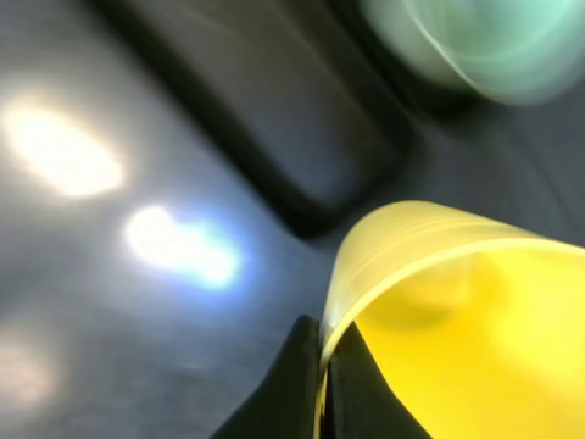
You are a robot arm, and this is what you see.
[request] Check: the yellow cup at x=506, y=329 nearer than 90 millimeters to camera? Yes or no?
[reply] No
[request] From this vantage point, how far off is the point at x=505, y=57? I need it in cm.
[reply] The point at x=505, y=57 sits about 22.9 centimeters away.
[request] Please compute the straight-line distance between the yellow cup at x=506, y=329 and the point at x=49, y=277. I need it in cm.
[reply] Around 22.2 centimeters.
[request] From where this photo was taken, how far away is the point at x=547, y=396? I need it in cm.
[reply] Approximately 11.3 centimeters.
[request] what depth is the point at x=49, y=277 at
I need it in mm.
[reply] It's roughly 217 millimeters from the lens.
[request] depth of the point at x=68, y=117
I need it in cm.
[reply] It's roughly 20.2 centimeters from the lens.
